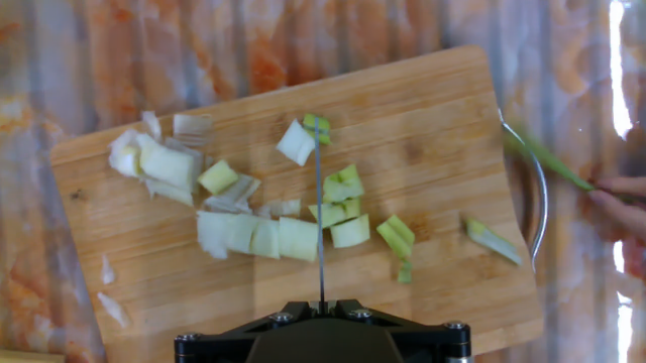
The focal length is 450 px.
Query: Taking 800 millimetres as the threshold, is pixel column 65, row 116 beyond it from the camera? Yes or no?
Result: no
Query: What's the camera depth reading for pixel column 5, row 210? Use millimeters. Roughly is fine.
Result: 363 millimetres
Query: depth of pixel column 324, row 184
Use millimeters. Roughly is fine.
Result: 345 millimetres
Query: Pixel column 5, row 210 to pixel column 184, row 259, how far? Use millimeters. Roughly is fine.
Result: 151 millimetres
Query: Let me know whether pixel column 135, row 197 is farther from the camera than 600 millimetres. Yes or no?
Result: no
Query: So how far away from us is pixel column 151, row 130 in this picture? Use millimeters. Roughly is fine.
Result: 336 millimetres
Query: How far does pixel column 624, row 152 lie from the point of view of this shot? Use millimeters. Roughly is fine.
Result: 370 millimetres
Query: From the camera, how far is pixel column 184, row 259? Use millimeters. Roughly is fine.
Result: 351 millimetres
